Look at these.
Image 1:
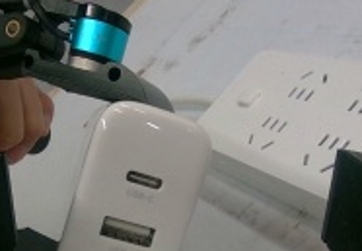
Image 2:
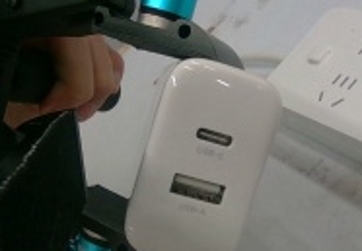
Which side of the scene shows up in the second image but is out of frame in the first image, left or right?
Left

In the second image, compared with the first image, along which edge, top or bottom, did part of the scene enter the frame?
Bottom

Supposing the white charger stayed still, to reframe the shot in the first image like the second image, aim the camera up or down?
Down

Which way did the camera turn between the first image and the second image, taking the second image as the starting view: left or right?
Right

